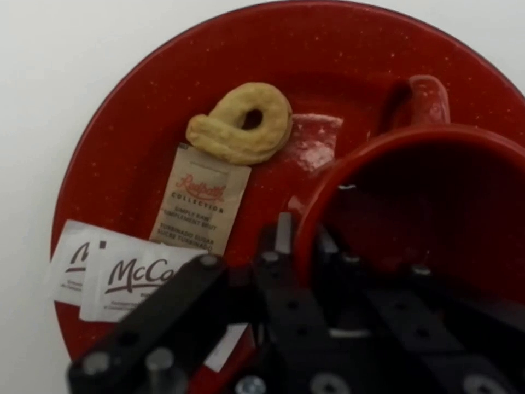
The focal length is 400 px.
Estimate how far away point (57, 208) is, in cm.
21.4
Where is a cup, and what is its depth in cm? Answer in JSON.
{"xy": [441, 198], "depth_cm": 19.1}
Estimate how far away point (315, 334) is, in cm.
8.3
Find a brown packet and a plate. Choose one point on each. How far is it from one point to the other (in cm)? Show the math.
Brown packet: pixel (208, 182), depth ≈ 22.2 cm
Plate: pixel (336, 51), depth ≈ 20.8 cm
Difference across the image ≈ 9.5 cm
Depth difference = 22.2 − 20.8 = 1.4 cm
Straight-line distance = √(difference across the image² + depth difference²) = √(9.5² + 1.4²) = 9.6 cm
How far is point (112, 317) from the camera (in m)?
0.213
